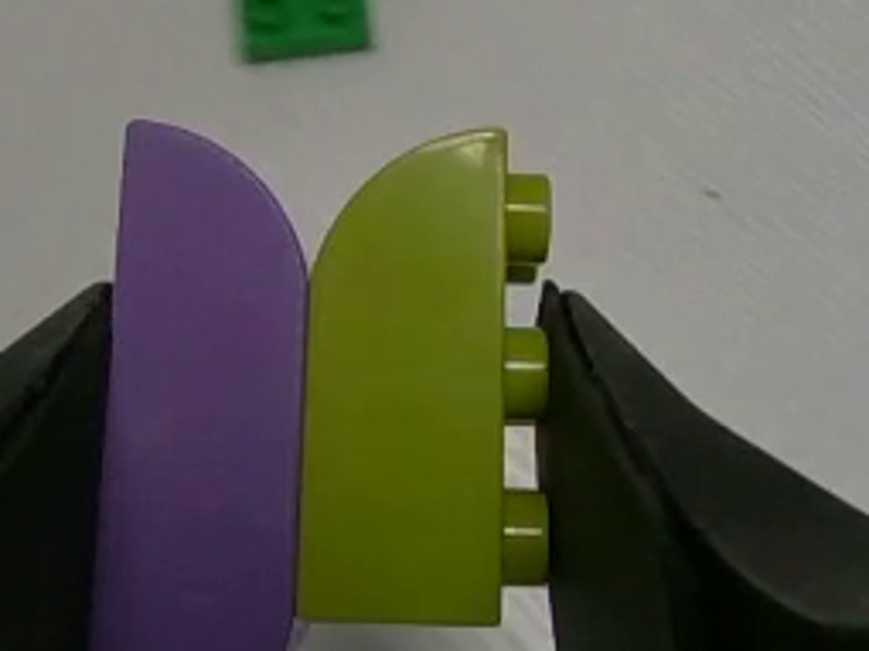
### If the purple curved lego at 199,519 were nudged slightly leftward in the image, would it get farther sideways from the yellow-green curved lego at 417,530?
yes

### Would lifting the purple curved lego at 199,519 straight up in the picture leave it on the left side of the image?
yes

